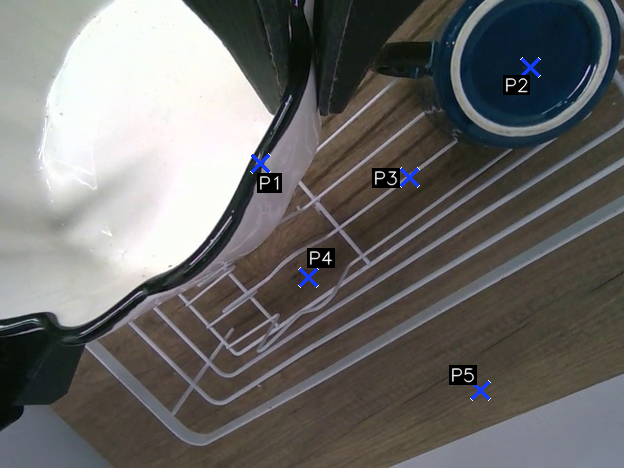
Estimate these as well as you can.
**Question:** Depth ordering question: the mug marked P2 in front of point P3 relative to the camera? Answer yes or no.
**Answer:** yes

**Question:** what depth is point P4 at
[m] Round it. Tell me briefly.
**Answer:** Its depth is about 0.36 m.

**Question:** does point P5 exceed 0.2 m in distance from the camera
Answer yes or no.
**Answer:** yes

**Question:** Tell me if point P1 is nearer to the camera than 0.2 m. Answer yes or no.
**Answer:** yes

